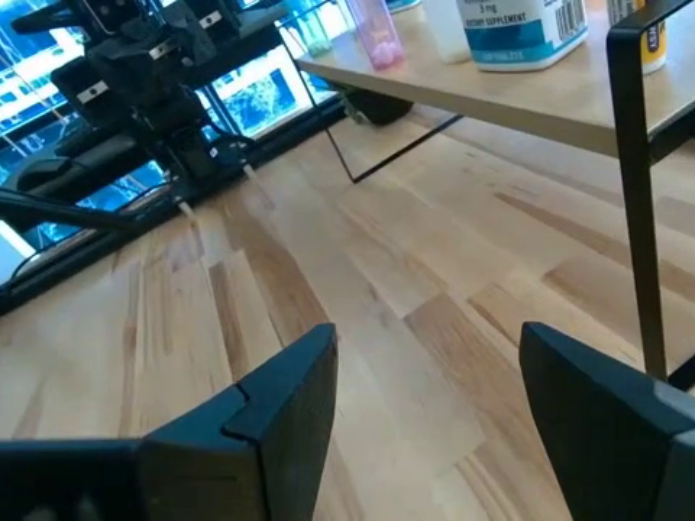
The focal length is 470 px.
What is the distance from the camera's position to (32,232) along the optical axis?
773mm

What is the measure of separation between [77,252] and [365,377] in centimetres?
57.9

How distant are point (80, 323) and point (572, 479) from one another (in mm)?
610

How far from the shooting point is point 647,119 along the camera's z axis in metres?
0.141

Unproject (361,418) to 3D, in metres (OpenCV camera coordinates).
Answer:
(0.009, 0.099, 0.292)

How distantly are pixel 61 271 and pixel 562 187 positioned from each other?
0.683m

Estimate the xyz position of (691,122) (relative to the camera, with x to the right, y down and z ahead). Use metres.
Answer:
(0.110, -0.045, 0.140)

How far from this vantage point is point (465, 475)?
23.5 centimetres

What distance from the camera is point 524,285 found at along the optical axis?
0.315m

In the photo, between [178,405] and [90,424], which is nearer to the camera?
[178,405]

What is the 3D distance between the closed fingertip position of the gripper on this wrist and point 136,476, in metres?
0.080

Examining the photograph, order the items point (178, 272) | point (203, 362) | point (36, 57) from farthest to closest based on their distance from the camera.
1. point (36, 57)
2. point (178, 272)
3. point (203, 362)

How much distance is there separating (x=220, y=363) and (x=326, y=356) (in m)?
0.328

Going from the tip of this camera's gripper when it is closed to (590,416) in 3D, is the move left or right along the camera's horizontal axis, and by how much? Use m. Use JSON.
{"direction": "right", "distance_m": 0.018}

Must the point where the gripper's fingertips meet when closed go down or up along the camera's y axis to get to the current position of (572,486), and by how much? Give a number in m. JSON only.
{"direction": "down", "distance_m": 0.021}

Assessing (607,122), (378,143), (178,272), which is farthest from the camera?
(378,143)

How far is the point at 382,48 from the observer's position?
1.019 feet

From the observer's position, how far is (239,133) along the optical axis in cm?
79.6

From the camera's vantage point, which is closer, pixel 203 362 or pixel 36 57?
pixel 203 362

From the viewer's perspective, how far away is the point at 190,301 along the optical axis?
501 mm

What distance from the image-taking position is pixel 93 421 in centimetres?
41.2

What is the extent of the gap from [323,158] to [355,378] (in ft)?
1.321

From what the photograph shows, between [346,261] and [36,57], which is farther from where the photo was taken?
[36,57]

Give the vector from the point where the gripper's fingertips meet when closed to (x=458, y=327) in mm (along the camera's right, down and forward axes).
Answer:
(55, 27, 206)

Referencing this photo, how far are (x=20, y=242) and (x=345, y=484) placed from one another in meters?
0.762

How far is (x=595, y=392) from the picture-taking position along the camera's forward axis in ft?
0.230

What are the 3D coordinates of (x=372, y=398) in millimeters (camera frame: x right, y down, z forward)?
(17, 89, 301)
